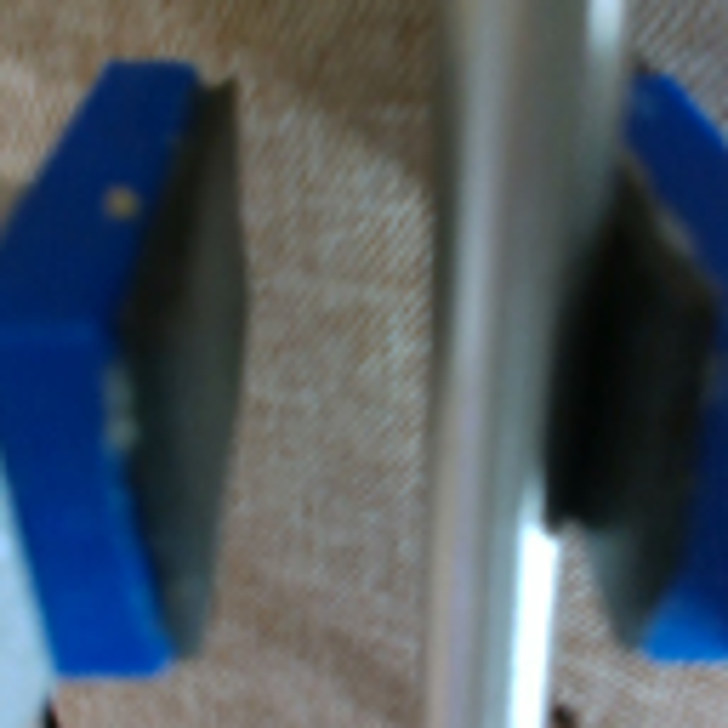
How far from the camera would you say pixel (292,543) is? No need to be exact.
0.12 m
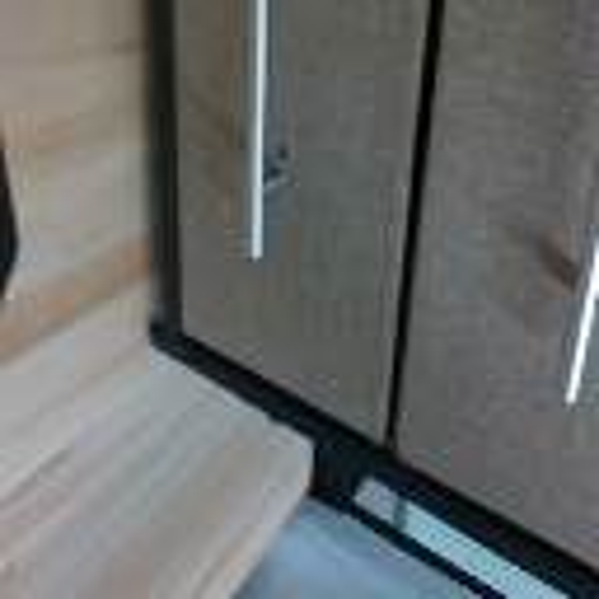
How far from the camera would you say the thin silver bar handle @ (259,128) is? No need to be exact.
0.39 m
